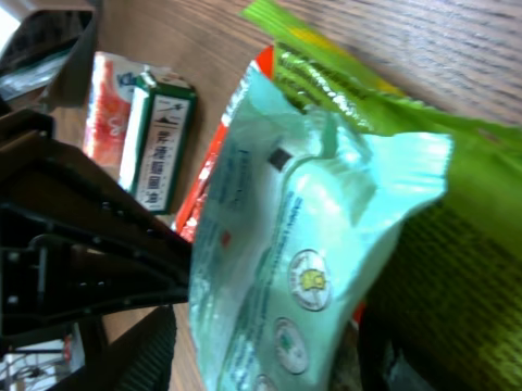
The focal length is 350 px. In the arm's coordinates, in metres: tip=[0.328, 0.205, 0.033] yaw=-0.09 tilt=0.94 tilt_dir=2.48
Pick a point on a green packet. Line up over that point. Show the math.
Green packet: at (493, 292)
Going straight down, the gripper lands at: (265, 323)
Error right in the picture ≈ 0.047 m
Error up in the picture ≈ 0.013 m
Picture right, in the arm's axes = (cos(yaw), sin(yaw)) = (cos(-0.09), sin(-0.09)) = (0.996, -0.090)
Picture up, in the arm's axes = (-sin(yaw), cos(yaw)) = (0.090, 0.996)
Move = error right * picture right + error up * picture up = 0.047 * (0.996, -0.090) + 0.013 * (0.090, 0.996) = (0.048, 0.009) m
Target = tip + move = (0.328, 0.205) + (0.048, 0.009) = (0.376, 0.214) m
Distance to move = sqrt(0.048^2 + 0.009^2) = 0.049 m
Lined up to begin with (within 0.02 m)? 0.049 >= 0.02, so no
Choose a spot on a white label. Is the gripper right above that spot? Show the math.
White label: at (169, 115)
Going straight down, the gripper lands at: (265, 323)
Error right in the picture ≈ -0.137 m
Error up in the picture ≈ 0.088 m
Picture right, in the arm's axes = (cos(yaw), sin(yaw)) = (cos(-0.09), sin(-0.09)) = (0.996, -0.090)
Picture up, in the arm's axes = (-sin(yaw), cos(yaw)) = (0.090, 0.996)
Move = error right * picture right + error up * picture up = -0.137 * (0.996, -0.090) + 0.088 * (0.090, 0.996) = (-0.129, 0.100) m
Target = tip + move = (0.328, 0.205) + (-0.129, 0.100) = (0.199, 0.305) m
Distance to move = sqrt((-0.129)^2 + 0.100^2) = 0.163 m
Lined up (within 0.02 m)? 0.163 >= 0.02, so no
